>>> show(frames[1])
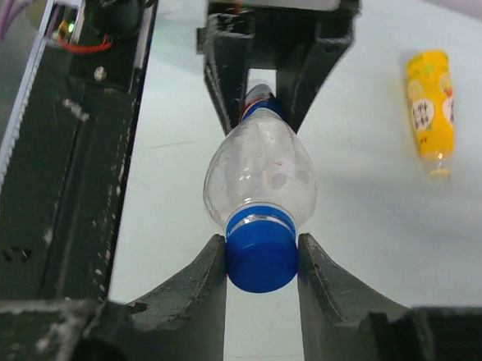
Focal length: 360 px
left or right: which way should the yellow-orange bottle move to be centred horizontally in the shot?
left

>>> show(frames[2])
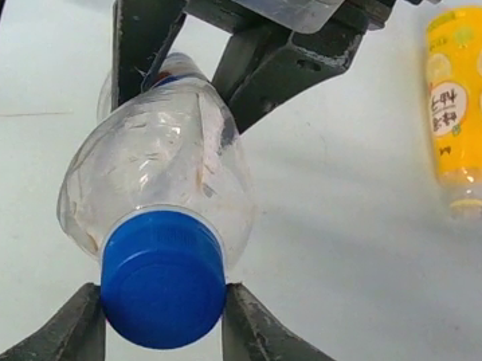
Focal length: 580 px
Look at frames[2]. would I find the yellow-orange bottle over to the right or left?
right

